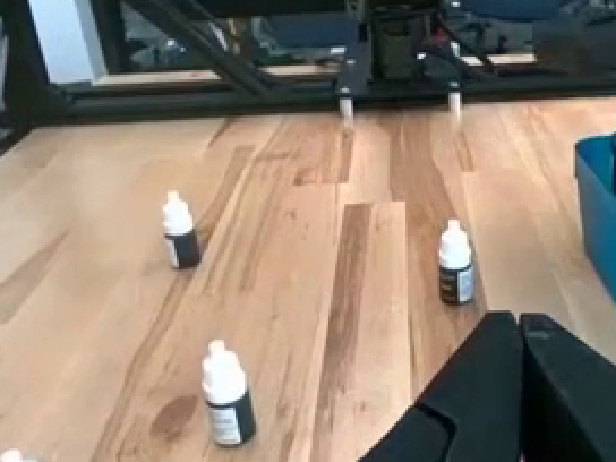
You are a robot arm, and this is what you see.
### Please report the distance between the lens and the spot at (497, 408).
0.072 m

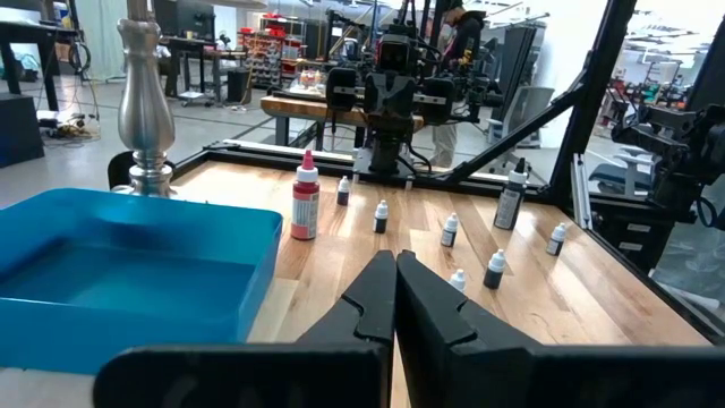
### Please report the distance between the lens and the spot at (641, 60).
3.737 m

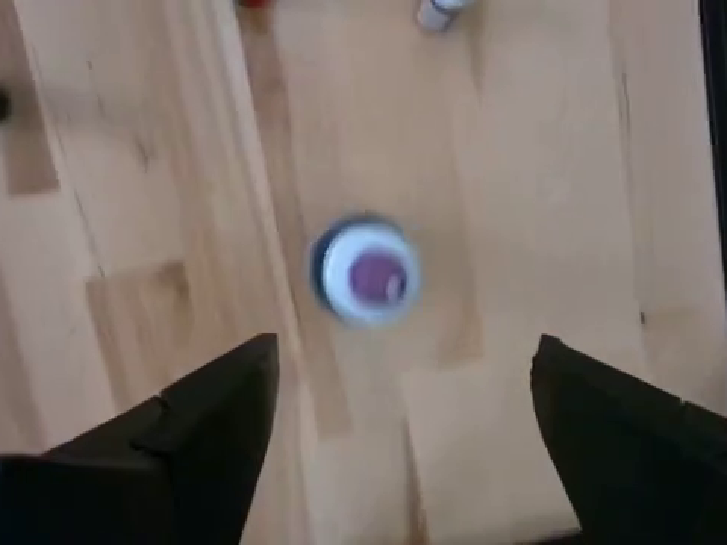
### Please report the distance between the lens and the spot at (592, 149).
0.247 m

